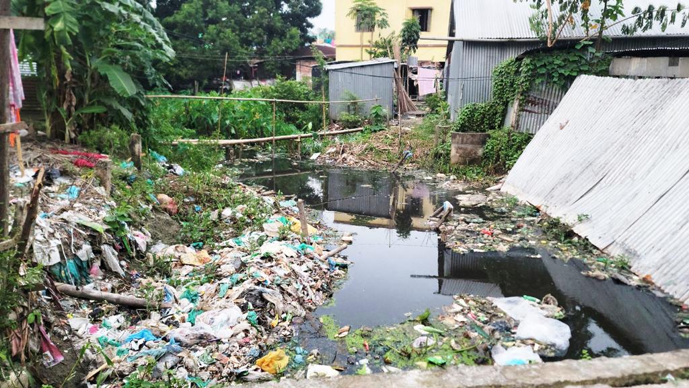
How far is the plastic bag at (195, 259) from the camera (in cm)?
566.0
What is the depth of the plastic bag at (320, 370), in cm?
371.7
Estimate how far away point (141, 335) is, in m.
3.85
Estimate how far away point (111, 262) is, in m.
4.95
